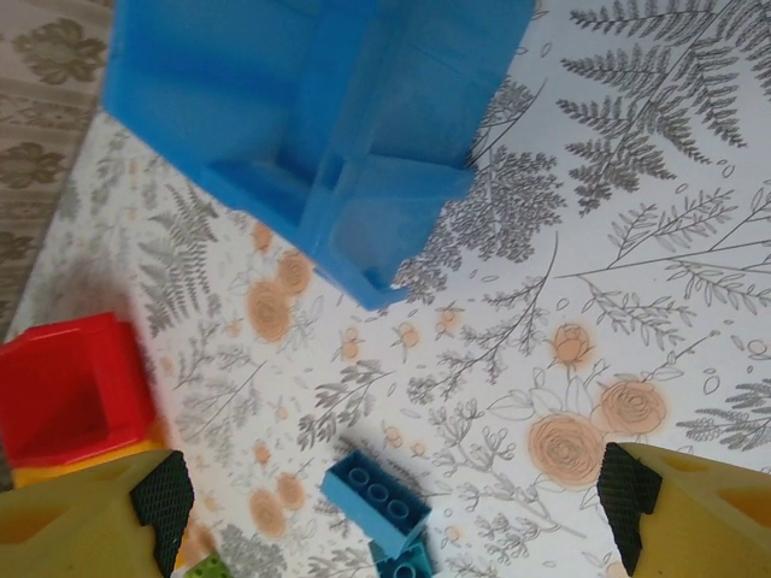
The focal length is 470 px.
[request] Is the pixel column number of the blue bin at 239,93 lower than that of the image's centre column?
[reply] yes
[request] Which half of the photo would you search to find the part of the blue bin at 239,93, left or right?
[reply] left
